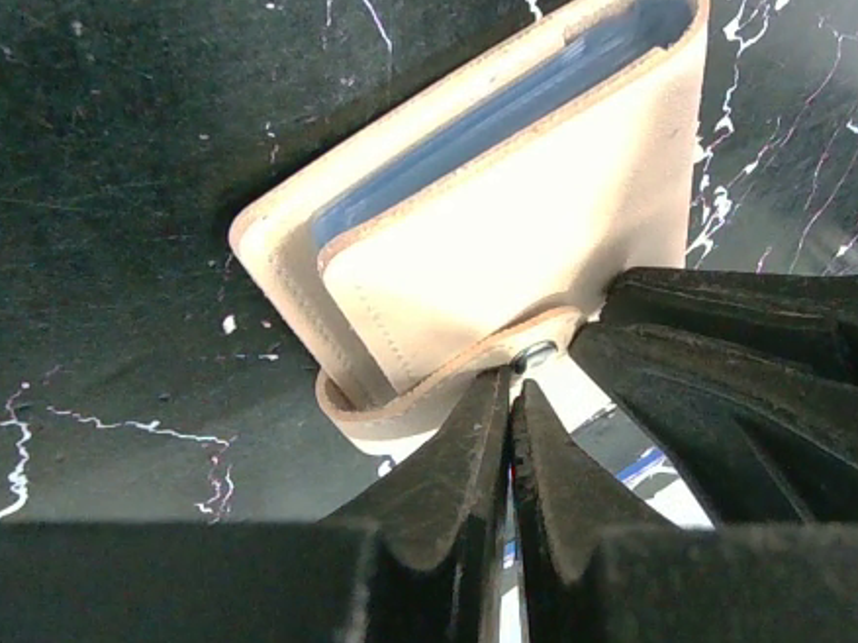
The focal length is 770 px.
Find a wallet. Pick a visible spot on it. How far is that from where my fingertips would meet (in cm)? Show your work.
Where the fingertips would meet: pixel (507, 381), depth ≈ 14.9 cm
Wallet: pixel (449, 240), depth ≈ 11.0 cm
Ahead = object depth - fingertip depth = 11.0 - 14.9 = -3.9 cm
Right of the fingertips ≈ -0.8 cm
Down from the fingertips ≈ -2.5 cm
Total distance = √(ahead² + right² + down²) = √((-3.9)² + (-0.8)² + (-2.5)²) = 4.7 cm
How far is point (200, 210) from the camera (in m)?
0.102
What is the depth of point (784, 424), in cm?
11.4
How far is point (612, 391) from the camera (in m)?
0.143
